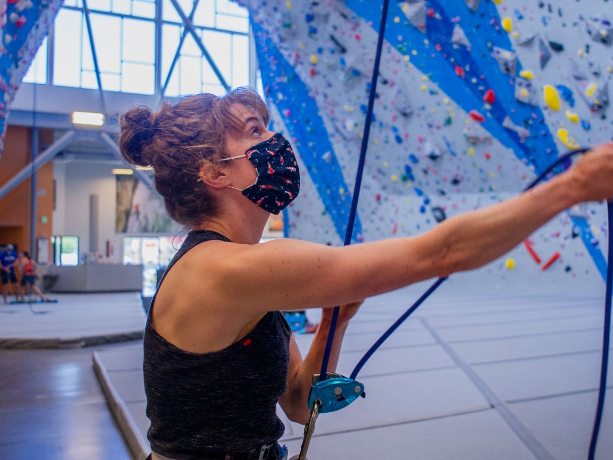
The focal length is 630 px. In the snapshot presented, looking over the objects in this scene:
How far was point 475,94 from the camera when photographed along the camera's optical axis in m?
7.21

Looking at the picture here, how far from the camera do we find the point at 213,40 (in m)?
17.3

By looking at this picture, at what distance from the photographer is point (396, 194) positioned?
10.0 m

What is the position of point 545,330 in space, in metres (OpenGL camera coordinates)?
(1.68, -0.71, -4.26)

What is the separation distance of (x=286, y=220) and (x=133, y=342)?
18.4ft

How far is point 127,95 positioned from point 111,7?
2901 millimetres

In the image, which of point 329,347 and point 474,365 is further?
point 474,365

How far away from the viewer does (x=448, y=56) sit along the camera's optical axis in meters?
7.03

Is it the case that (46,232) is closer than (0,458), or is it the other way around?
(0,458)

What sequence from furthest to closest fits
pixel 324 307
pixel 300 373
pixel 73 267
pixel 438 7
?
pixel 73 267 → pixel 438 7 → pixel 300 373 → pixel 324 307

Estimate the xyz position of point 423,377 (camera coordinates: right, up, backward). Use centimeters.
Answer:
(55, -69, -291)

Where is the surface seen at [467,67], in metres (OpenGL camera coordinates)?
(1.81, 1.82, -6.89)

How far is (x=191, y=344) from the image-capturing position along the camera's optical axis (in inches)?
35.8

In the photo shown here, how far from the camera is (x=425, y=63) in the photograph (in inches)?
290

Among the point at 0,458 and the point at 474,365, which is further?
the point at 474,365

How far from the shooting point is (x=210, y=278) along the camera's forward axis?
850 mm

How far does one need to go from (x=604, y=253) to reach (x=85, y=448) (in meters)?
6.83

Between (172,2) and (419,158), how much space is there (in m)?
6.39

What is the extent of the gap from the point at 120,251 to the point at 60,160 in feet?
10.6

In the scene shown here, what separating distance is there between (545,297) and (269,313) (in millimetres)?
7155

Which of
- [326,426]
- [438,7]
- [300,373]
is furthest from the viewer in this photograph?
[438,7]

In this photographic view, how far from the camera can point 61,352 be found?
5.17m

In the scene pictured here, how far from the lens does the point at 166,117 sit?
40.4 inches
